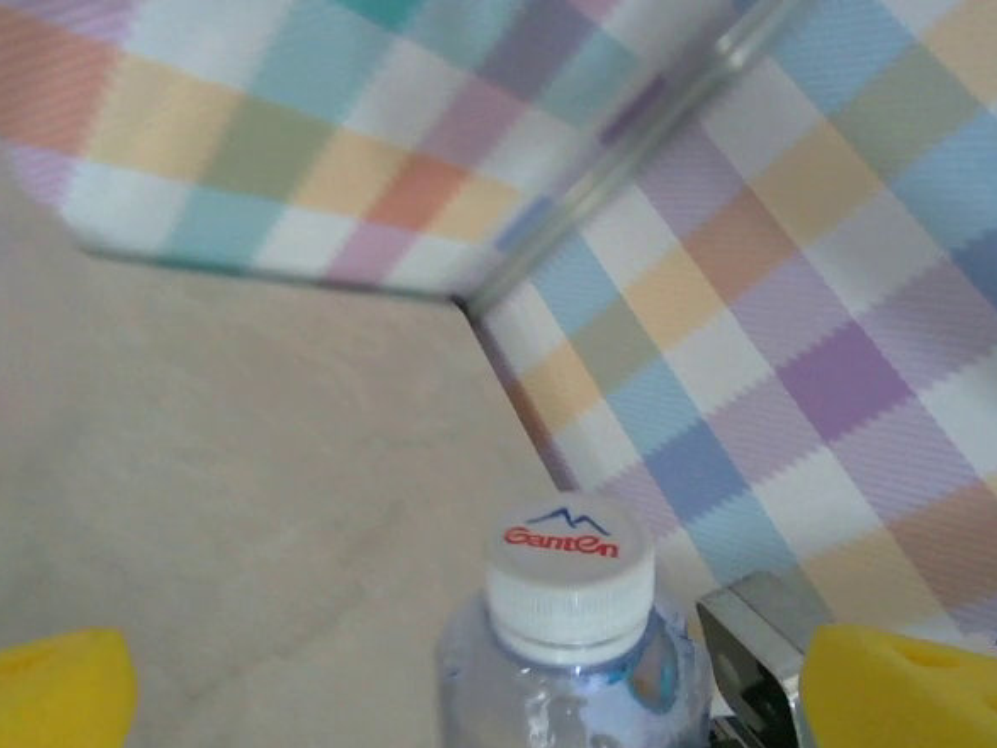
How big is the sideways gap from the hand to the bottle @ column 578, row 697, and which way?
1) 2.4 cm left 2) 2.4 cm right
2
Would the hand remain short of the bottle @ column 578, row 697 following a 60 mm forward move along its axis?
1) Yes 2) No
2
